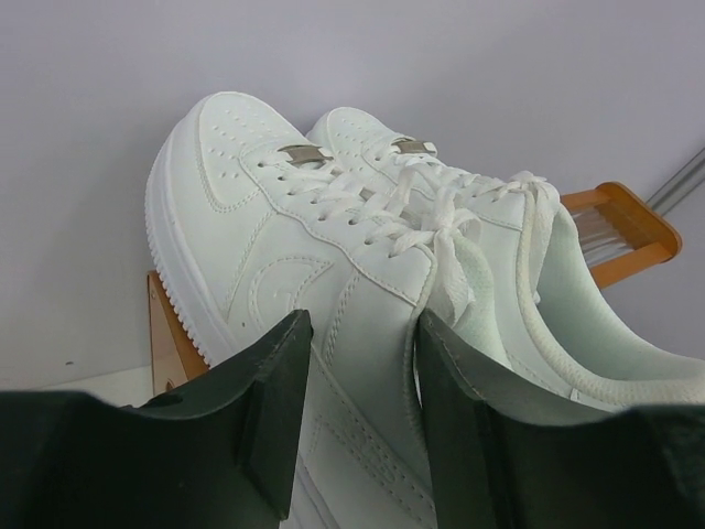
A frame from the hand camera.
Input: If the camera were level and pointing due north, would the rubber sole at pixel (x=182, y=280) be toward the east or west?
Output: west
Input: Would panning the wrist camera slightly right bring the white sneaker at pixel (x=590, y=355) nearer the image centre?
Output: yes
Input: Say the rubber sole at pixel (x=182, y=280) is blown leftward. Does it drift toward the middle or the edge of the image?
Output: the edge
Input: If the white sneaker at pixel (x=590, y=355) were exchanged with the small metal tag at pixel (x=302, y=154), would the white sneaker at pixel (x=590, y=355) have to travel leftward in the camera's view?
Output: yes
Input: Trimming the picture strip by strip from its top, does the rubber sole at pixel (x=182, y=280) survive longer than the small metal tag at pixel (x=302, y=154)?
Output: yes
